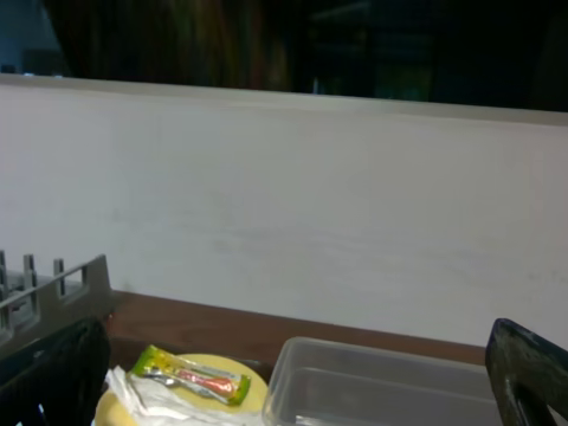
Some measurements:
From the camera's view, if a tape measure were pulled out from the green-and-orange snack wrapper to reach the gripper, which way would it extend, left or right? right
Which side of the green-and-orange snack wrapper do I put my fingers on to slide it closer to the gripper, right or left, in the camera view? left
